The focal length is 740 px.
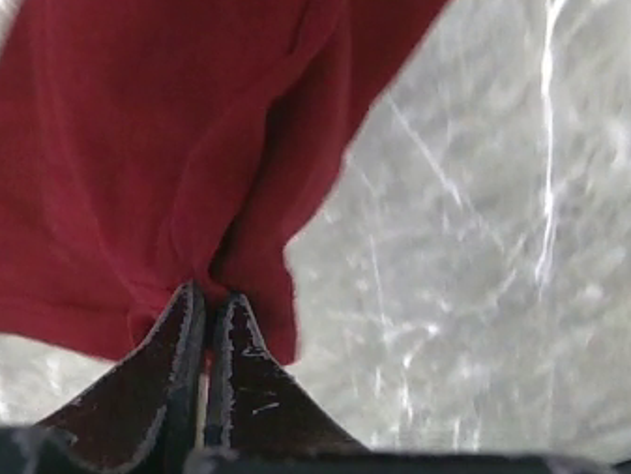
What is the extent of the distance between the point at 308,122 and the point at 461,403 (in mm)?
174

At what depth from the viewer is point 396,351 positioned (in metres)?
0.311

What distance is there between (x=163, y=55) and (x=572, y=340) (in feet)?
0.678

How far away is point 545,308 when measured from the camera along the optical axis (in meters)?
0.304

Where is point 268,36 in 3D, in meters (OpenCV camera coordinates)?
(-0.013, -0.056, 0.205)

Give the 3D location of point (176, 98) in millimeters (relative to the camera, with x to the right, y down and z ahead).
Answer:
(-41, -41, 211)

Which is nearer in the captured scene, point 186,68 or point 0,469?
point 0,469

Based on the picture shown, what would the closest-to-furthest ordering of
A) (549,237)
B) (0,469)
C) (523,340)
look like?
1. (0,469)
2. (549,237)
3. (523,340)

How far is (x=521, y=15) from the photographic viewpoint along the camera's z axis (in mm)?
239

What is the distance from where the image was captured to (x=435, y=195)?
0.272 m

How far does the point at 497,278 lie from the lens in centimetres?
29.4

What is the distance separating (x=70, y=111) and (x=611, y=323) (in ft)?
0.751

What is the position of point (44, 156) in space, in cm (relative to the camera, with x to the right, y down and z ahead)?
(-9.1, -2.7, 23.8)

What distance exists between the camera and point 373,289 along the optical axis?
29.2 centimetres

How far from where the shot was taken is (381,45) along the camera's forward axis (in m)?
0.221

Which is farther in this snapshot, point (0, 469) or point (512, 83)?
point (512, 83)

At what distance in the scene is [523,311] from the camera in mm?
305

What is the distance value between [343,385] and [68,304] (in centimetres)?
12.1

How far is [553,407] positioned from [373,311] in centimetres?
10.0

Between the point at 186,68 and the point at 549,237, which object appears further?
the point at 549,237

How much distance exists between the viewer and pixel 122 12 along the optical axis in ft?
0.668

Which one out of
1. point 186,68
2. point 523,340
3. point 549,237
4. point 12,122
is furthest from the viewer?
point 523,340

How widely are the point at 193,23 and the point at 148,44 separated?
0.048ft
